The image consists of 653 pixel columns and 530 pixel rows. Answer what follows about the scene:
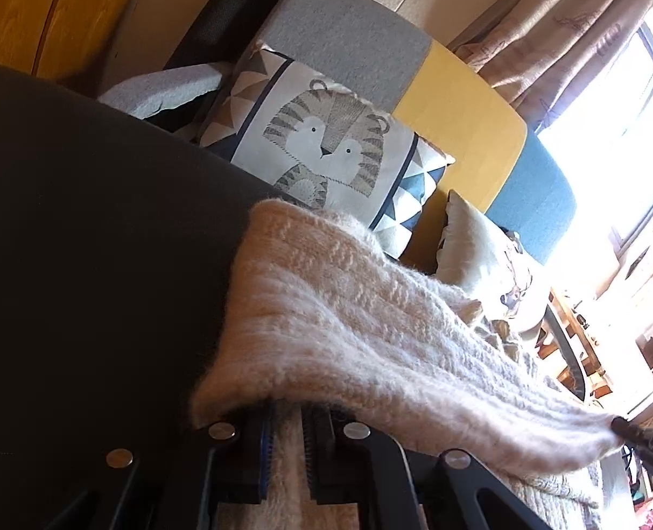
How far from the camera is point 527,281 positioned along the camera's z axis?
82.1cm

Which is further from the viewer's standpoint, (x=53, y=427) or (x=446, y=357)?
(x=446, y=357)

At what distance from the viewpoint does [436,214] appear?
81.0 cm

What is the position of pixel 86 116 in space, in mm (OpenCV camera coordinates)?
(-209, -138, 217)

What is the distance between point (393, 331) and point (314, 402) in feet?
0.228

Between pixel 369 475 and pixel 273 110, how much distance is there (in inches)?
25.57

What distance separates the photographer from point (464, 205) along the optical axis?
2.547 feet

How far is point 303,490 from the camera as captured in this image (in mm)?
87

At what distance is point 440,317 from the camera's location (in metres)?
0.182

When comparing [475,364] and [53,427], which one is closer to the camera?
[53,427]

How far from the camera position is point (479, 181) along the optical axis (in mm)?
817

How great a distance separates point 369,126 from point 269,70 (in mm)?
239

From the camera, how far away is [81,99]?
9.08 inches

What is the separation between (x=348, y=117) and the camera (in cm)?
64.0

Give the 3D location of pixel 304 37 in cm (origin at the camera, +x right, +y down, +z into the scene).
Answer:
(-3.5, -53.8, 64.7)

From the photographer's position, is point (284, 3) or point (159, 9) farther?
point (159, 9)

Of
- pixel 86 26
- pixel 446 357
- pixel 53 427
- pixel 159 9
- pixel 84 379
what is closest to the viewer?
pixel 53 427

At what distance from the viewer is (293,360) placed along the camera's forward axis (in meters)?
0.099

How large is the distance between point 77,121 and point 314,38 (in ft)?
2.077

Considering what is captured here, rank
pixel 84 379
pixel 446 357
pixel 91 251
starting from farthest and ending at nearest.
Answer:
pixel 446 357 > pixel 91 251 > pixel 84 379

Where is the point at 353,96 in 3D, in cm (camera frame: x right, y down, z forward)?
(6.8, -36.6, 65.2)

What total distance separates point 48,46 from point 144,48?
1.215ft

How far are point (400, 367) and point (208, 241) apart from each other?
13.6 cm
